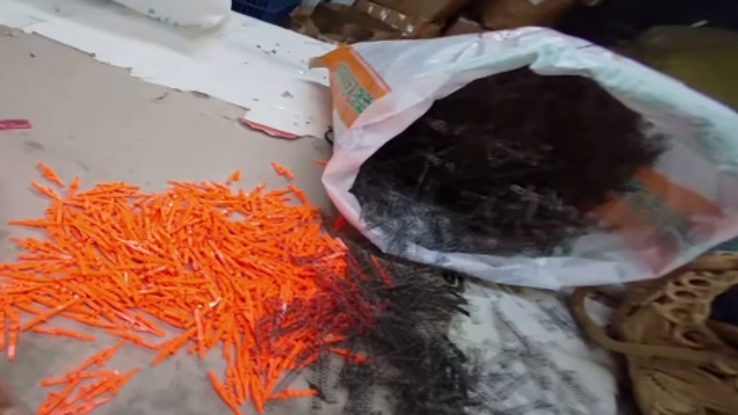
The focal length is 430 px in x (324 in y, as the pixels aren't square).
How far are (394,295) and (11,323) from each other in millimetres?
340

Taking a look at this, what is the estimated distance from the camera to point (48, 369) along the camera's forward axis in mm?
252

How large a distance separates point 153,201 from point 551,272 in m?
0.44

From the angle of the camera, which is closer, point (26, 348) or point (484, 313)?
point (26, 348)

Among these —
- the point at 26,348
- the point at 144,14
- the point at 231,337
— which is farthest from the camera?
the point at 144,14

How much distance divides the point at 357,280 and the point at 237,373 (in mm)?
177

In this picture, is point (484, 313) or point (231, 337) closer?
point (231, 337)

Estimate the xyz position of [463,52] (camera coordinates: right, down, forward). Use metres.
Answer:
(0.090, -0.215, 0.521)

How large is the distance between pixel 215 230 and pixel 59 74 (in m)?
0.41

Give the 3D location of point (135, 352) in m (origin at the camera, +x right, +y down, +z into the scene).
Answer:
(-0.171, 0.153, 0.296)

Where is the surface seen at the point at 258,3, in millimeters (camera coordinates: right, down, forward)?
(-503, -1332, 2045)

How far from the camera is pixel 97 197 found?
14.81 inches

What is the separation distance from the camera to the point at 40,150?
1.267 feet

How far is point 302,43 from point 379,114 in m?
0.83

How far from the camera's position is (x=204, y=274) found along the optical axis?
1.242ft

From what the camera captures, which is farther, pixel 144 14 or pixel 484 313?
pixel 144 14

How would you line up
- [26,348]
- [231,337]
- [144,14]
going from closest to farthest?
1. [26,348]
2. [231,337]
3. [144,14]

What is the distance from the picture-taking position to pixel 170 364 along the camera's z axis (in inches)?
12.10

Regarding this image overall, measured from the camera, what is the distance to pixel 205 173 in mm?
491

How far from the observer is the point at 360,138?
0.45 m

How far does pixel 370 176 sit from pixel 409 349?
0.925 ft

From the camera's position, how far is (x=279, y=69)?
876mm

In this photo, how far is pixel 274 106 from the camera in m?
0.71
